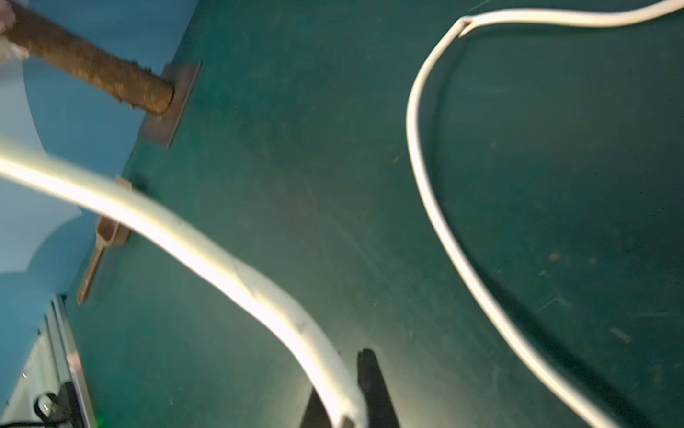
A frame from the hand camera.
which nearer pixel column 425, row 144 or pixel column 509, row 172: Pixel column 509, row 172
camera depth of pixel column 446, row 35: 26.2 cm
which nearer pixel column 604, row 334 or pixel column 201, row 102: Pixel column 604, row 334
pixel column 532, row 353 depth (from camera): 18.8 cm
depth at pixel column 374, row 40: 32.1 cm
